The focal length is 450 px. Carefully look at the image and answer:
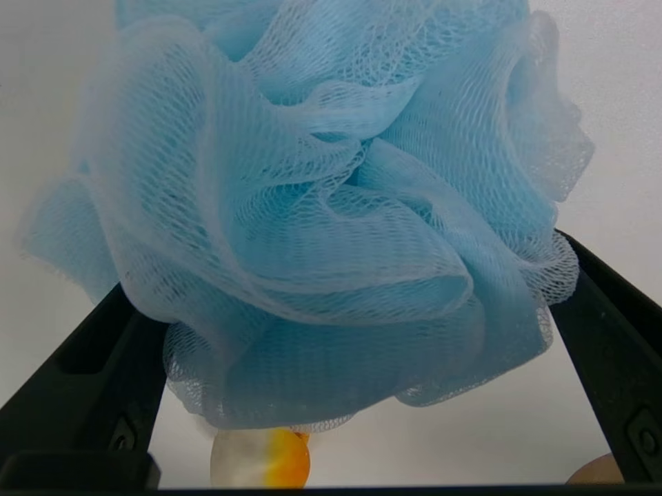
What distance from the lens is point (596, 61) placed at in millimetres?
149

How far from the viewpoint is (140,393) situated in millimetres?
81

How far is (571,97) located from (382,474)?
24.3cm

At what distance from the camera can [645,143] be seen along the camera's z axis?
0.531ft

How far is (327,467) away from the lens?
0.29m

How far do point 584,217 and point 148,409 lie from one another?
0.17 meters

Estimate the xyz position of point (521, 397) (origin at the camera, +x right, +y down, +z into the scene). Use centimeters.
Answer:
(10.2, 8.0, 23.6)

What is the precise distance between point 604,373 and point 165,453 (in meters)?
0.29

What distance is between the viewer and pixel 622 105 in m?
0.16

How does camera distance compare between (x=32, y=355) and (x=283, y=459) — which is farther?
(x=32, y=355)

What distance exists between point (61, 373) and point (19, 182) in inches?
6.43

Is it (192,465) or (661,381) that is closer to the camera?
(661,381)

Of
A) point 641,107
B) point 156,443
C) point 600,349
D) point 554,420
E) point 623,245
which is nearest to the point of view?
point 600,349

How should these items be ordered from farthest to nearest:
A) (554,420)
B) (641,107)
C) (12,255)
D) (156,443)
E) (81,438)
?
(156,443) → (554,420) → (12,255) → (641,107) → (81,438)

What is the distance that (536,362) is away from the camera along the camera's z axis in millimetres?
222

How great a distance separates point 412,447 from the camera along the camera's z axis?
267mm

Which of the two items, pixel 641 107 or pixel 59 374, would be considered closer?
pixel 59 374

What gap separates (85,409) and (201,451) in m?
0.26

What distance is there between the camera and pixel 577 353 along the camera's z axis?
0.327ft

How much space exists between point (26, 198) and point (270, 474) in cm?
17.7

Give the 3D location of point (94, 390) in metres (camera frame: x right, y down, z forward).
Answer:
(-0.037, 0.023, 0.069)

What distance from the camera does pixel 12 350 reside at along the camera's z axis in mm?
256

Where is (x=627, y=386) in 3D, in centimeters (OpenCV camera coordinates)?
(5.5, 2.6, 8.2)
